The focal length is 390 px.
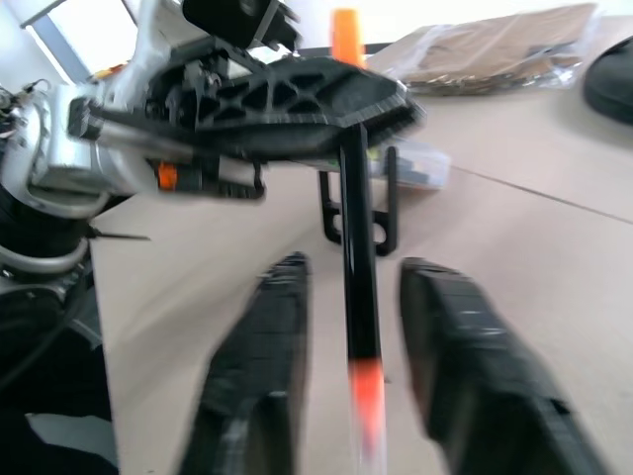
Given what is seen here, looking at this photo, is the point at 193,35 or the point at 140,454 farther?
the point at 140,454

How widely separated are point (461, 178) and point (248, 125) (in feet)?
0.89

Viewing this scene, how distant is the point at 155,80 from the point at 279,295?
112 millimetres

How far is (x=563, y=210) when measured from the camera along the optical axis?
10.66 inches

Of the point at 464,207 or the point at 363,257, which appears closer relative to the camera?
the point at 363,257

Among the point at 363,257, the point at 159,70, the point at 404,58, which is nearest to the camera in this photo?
the point at 363,257

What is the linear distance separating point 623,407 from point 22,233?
0.33 meters

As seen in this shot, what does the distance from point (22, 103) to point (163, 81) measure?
12.3 cm

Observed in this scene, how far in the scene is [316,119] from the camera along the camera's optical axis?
9.9cm

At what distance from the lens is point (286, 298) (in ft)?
0.26

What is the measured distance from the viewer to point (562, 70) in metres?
0.39

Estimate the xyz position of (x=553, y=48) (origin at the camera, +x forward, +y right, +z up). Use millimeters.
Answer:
(397, 253, 195)

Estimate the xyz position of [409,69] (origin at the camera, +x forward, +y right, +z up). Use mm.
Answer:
(511, 132, 221)

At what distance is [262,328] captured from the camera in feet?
0.22

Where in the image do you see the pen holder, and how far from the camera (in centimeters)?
(391,204), 28.3 centimeters

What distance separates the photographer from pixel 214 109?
0.413 feet

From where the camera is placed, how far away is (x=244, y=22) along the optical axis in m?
0.15

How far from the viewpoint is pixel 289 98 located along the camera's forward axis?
0.340 ft
